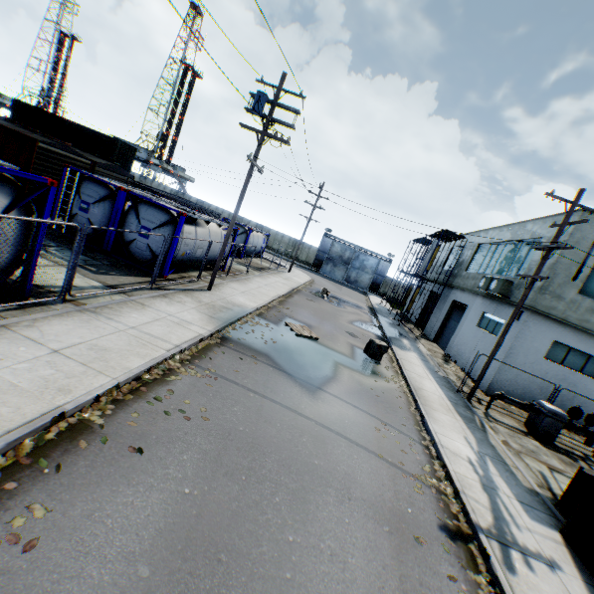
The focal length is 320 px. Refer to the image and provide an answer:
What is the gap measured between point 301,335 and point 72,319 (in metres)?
9.00

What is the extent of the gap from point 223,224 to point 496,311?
16.7 metres

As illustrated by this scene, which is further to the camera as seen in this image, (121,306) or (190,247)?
(190,247)

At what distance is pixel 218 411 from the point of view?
6.97m

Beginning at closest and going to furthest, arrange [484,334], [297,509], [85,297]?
[297,509], [85,297], [484,334]

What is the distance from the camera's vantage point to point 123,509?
13.8ft

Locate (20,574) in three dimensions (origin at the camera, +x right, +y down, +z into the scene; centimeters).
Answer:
(-278, 279, 323)

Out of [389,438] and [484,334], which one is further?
[484,334]

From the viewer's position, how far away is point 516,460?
1006 cm

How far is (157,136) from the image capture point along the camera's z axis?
209 feet

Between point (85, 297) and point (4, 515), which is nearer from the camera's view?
point (4, 515)

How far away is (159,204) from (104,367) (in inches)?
365

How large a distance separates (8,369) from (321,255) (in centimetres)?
4732

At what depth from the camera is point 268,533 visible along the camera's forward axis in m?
4.65

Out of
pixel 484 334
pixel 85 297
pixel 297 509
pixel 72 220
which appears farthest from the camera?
pixel 484 334

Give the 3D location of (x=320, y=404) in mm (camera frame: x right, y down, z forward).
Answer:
(683, 3070, 9060)

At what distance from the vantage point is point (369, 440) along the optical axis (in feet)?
26.9

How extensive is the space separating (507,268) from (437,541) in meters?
18.2

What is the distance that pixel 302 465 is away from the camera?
20.8 feet

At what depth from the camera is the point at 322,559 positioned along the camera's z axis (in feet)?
15.0

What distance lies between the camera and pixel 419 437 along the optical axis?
945cm

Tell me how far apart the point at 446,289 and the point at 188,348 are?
1024 inches

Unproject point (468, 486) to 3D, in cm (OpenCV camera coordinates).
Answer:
(410, 453, 753)
